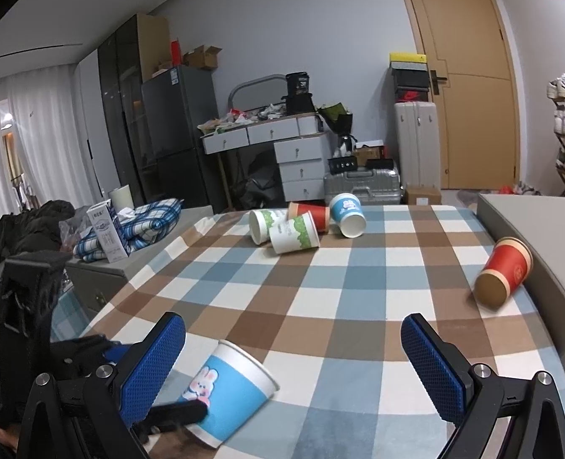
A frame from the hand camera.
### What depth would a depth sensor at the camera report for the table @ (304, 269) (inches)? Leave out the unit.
16.7

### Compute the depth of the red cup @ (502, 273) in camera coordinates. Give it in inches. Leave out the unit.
8.7

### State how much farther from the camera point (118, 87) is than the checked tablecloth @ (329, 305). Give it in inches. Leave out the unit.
67.4

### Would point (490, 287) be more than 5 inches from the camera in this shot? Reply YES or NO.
YES

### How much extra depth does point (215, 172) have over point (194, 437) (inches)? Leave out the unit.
79.8

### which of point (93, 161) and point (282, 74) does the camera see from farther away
point (93, 161)

